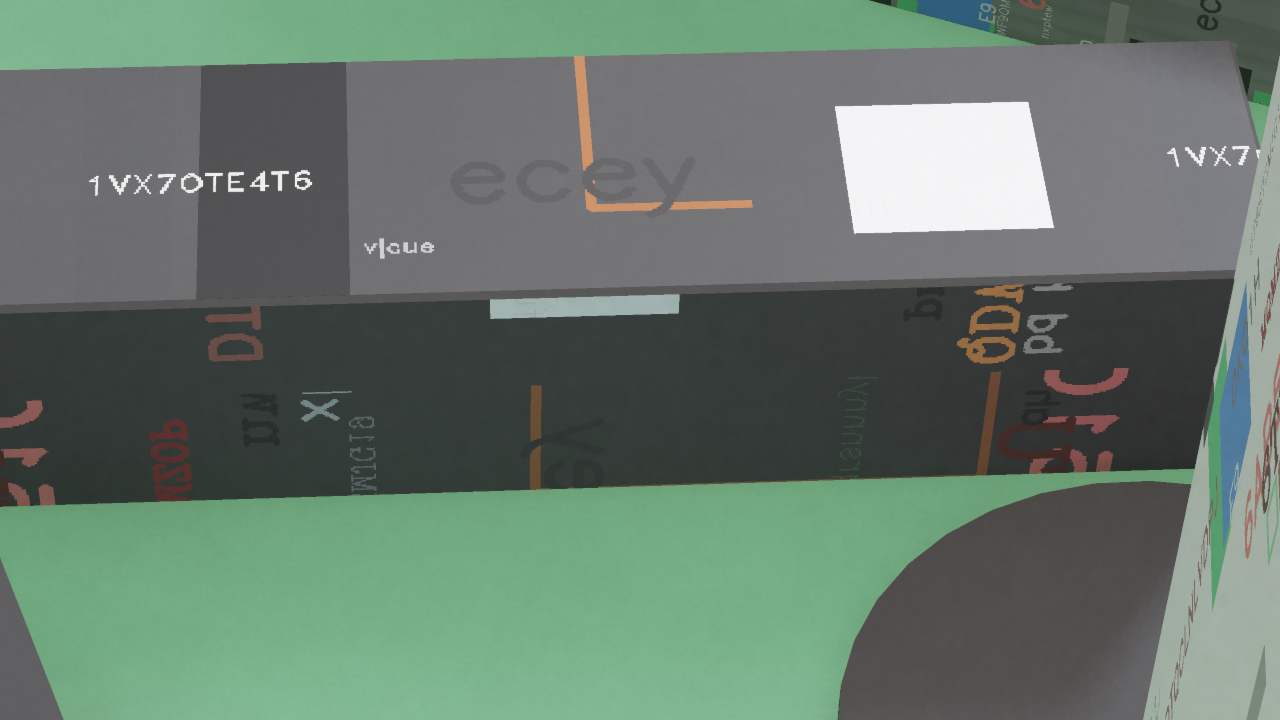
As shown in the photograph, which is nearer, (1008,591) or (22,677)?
(22,677)

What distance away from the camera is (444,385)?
0.489 m

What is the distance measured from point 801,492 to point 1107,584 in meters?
0.045

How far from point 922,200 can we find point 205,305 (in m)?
0.096

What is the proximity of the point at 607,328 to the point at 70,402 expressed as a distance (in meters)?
0.072

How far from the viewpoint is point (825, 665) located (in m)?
0.487

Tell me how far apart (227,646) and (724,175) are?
0.091 metres

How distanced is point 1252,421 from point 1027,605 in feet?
0.628

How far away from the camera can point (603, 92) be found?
50.5 cm

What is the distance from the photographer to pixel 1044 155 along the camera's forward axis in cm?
49.8

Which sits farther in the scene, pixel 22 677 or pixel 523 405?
pixel 523 405

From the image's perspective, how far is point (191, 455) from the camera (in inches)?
19.52

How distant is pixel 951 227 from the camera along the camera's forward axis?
0.488 m

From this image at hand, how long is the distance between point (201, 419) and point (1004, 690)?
0.112 m

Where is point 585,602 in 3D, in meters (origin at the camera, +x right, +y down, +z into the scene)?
(-0.007, 0.032, 0.493)

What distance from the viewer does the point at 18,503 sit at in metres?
0.501

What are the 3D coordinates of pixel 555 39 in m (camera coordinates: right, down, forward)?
(-0.013, -0.050, 0.571)

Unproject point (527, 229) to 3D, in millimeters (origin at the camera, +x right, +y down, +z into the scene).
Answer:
(-15, -17, 486)

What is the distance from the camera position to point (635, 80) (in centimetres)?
50.7

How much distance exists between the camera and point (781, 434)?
0.501 m
